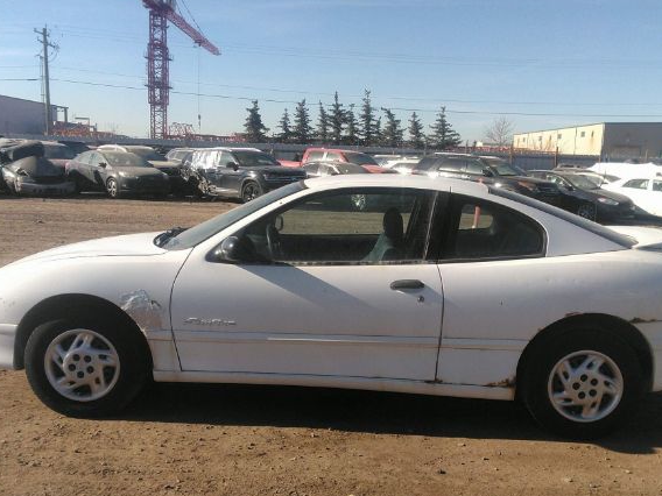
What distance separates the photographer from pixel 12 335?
4.23 meters

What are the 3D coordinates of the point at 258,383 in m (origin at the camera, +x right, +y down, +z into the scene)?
(-0.45, 0.84, 4.20)

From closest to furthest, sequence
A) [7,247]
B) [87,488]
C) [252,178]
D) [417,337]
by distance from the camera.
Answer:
[87,488] < [417,337] < [7,247] < [252,178]

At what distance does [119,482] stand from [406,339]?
1.74 metres

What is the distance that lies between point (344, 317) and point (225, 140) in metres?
58.9

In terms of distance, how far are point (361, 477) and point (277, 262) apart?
1.38m

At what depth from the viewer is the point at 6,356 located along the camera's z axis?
425 centimetres

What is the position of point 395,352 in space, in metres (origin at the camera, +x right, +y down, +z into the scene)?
(0.38, 0.62, 4.01)

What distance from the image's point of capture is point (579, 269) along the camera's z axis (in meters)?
3.97

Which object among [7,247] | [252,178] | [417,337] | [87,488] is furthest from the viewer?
[252,178]

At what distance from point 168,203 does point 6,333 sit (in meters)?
17.0

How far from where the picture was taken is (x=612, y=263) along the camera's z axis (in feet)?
13.1

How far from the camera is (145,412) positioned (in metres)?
4.37

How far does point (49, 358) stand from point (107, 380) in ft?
1.23

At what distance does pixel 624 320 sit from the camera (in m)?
3.92

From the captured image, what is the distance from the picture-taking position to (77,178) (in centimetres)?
2210

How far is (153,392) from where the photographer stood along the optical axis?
474 cm

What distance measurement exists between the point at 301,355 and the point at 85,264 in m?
1.44

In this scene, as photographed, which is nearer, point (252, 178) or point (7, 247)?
point (7, 247)

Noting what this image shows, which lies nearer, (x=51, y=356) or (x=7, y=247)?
(x=51, y=356)

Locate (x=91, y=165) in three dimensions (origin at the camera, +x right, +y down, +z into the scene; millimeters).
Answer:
(-7630, -2602, 22138)

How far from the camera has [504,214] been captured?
4.21 m

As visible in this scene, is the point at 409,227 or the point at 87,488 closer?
the point at 87,488
